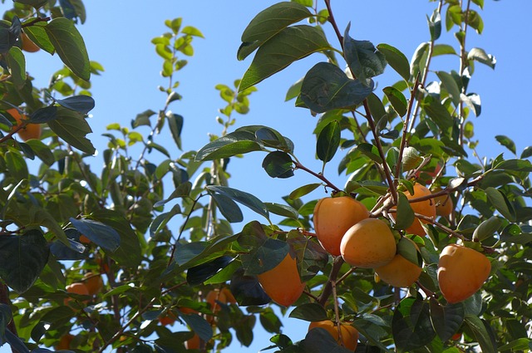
the yellow-orange fruit near x=337, y=220, width Approximately 0.07 metres
Estimate the distance from the camera to the yellow-orange fruit near x=337, y=220. Approximately 1.27 metres
How far is the green leaf near x=283, y=52 from me, looking through this camera? Approximately 1.28 metres
